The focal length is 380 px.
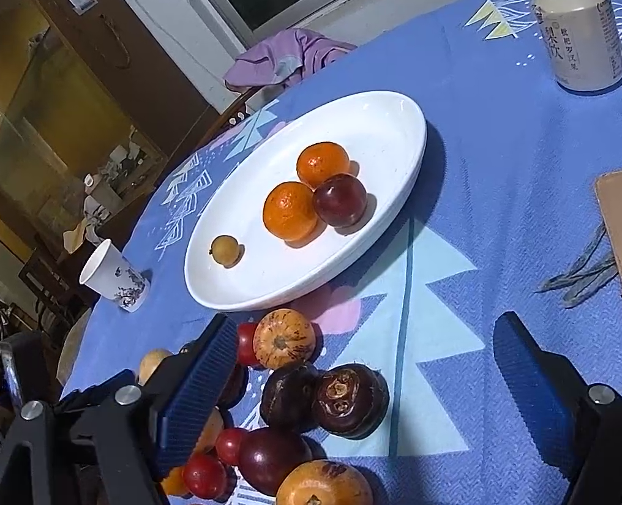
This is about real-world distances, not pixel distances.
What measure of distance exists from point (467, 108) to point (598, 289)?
0.212m

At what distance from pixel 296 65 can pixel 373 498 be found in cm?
112.2

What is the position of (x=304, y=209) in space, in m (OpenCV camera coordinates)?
(-0.005, -0.033, 0.288)

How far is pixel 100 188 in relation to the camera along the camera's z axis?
1.317m

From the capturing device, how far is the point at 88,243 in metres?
1.461

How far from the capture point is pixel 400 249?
0.819 feet

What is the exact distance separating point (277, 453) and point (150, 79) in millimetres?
1460

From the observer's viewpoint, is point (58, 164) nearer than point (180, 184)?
No

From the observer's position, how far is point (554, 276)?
0.162m

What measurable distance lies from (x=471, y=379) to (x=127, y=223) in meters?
1.411

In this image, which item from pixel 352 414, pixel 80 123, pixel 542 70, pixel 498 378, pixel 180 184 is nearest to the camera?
pixel 498 378

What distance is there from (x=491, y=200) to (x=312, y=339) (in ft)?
0.476

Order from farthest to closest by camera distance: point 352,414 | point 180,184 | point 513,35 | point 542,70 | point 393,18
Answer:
point 393,18, point 180,184, point 513,35, point 542,70, point 352,414

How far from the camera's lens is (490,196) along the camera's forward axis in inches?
8.82

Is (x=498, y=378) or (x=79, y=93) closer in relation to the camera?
(x=498, y=378)

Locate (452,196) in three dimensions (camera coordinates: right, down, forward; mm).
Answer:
(98, -38, 248)

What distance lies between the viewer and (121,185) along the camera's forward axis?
1.500 metres

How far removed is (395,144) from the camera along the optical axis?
1.025ft

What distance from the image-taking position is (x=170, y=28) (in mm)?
1277

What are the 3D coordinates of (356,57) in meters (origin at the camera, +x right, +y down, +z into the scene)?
(0.064, -0.299, 0.524)

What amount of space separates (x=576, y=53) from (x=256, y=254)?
315 millimetres

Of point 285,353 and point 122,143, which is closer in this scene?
point 285,353

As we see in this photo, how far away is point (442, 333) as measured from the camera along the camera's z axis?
19.2cm
